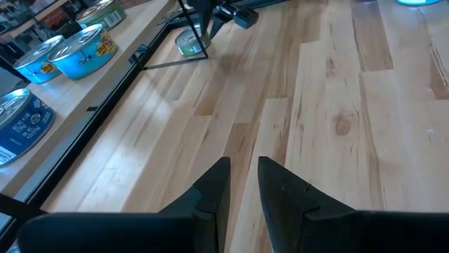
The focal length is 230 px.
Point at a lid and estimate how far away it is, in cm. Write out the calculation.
Pixel: (41, 50)
Opposite edges: (14, 67), (62, 37)
Size in the image = sqrt((62 - 14)**2 + (67 - 37)**2) = 57 px
Actual size ~ 8.3 cm
Distance = focal length * actual size / size in the image = 230 * 8.3 / 57 = 33.5 cm
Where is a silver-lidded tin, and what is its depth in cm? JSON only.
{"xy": [33, 66], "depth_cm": 33.1}
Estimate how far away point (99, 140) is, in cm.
46.2
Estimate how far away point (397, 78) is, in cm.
29.9
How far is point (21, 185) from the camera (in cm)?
21.0
